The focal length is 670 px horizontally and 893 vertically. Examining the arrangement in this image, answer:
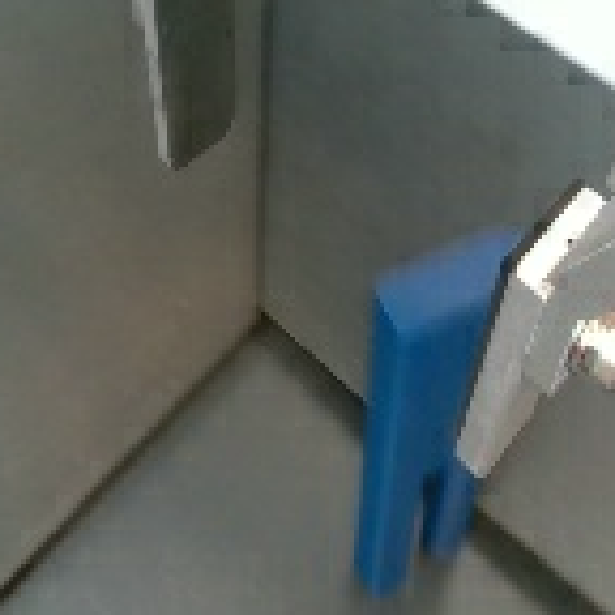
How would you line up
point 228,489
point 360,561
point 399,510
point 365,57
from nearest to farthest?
point 399,510 < point 360,561 < point 228,489 < point 365,57

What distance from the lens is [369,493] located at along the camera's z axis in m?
0.198

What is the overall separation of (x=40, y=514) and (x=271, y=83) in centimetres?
16.1

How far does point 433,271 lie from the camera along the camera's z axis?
167 mm

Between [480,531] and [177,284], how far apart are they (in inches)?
5.27

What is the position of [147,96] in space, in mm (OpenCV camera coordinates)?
(-61, -60, 260)

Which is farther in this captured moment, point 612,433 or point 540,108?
point 540,108

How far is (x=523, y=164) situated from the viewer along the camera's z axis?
0.781ft

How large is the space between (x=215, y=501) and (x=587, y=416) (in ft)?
0.430

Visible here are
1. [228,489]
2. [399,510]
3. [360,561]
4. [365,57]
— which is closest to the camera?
[399,510]

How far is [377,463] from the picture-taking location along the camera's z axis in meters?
0.187

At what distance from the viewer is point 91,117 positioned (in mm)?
248

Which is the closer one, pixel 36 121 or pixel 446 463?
pixel 446 463

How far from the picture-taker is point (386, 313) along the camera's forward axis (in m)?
0.160

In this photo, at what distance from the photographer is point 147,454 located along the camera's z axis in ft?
0.839

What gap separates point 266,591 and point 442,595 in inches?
2.38

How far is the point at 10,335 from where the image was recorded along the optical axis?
22.6 centimetres

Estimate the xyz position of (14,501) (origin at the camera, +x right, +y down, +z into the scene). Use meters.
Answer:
(-0.101, 0.050, 0.222)

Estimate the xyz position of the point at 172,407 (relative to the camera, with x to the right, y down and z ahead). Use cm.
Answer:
(-5.3, 3.0, 26.0)

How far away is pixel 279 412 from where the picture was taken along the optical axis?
26.7 centimetres

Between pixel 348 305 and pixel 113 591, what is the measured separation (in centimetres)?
11.9

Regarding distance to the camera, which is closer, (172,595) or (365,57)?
(172,595)
